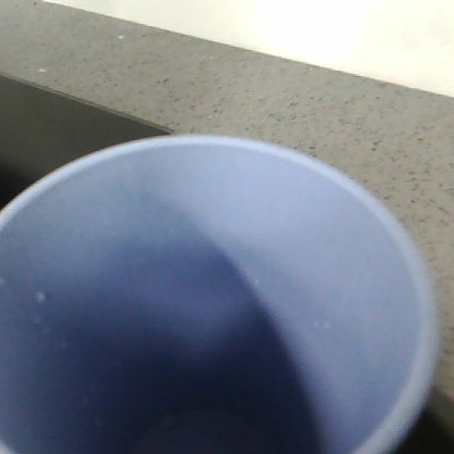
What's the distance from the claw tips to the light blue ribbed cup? 26 millimetres
